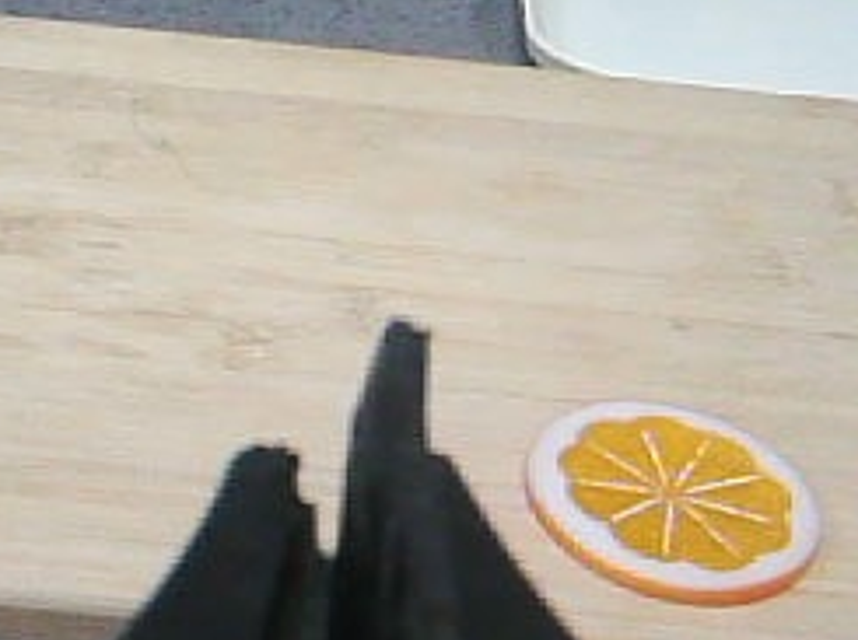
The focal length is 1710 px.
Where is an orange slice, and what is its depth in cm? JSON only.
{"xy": [656, 491], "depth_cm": 34.4}
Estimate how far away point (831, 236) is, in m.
0.448
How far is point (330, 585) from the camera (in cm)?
12.4
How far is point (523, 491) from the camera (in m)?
0.346
